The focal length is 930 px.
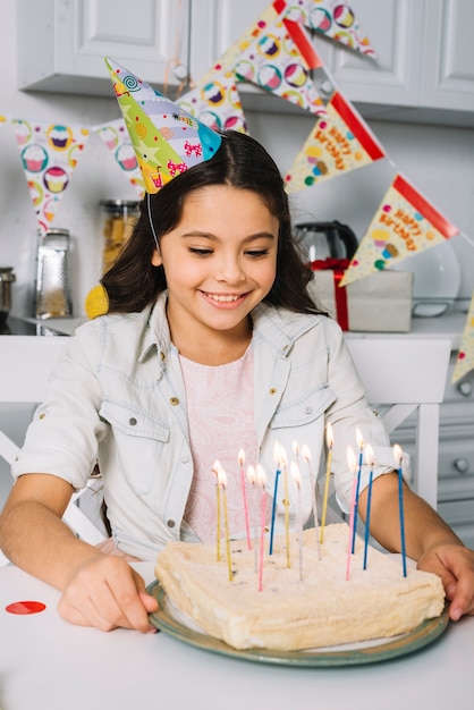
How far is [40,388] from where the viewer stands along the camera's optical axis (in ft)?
4.53

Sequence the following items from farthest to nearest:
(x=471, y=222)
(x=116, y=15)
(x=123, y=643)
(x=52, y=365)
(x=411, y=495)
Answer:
1. (x=471, y=222)
2. (x=116, y=15)
3. (x=52, y=365)
4. (x=411, y=495)
5. (x=123, y=643)

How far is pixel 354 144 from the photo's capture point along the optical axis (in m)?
2.26

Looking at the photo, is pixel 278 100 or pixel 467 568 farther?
pixel 278 100

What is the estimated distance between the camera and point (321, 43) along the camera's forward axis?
2.48 metres

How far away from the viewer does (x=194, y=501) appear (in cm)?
134

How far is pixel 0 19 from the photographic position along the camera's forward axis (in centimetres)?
249

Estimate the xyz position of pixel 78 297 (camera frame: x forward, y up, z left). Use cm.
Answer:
(268, 17, 46)

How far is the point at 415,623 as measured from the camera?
76 cm

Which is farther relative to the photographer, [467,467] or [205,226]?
[467,467]

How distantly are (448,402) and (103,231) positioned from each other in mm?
1083

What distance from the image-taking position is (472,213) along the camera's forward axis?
3.24m

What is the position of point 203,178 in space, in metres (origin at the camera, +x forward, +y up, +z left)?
(1.27, 0.24, 0.05)

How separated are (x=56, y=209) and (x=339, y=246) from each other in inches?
32.0

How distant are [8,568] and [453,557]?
0.45m

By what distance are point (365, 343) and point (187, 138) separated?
461 millimetres

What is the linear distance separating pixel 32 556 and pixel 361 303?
5.53 ft

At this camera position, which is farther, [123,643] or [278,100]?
[278,100]

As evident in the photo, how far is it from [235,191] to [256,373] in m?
0.29

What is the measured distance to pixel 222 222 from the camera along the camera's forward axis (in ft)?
4.08

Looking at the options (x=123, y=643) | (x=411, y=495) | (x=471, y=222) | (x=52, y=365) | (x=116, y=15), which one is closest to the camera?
(x=123, y=643)

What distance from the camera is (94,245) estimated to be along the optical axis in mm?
2682

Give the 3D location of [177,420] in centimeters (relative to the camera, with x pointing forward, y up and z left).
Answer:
(132, -9, 8)
